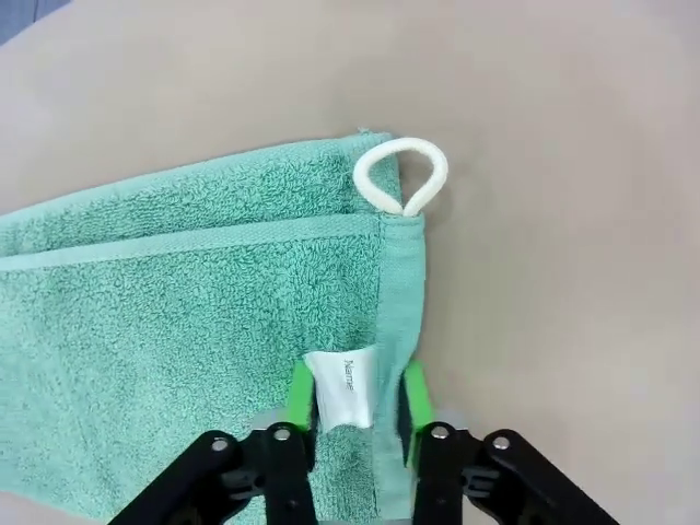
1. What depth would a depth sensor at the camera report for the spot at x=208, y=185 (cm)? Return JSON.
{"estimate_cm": 14.1}
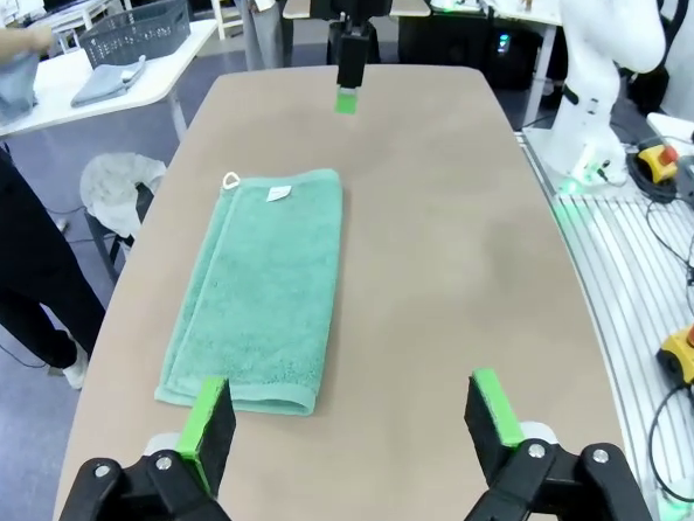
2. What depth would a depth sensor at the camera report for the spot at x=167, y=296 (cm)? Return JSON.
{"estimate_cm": 49.2}
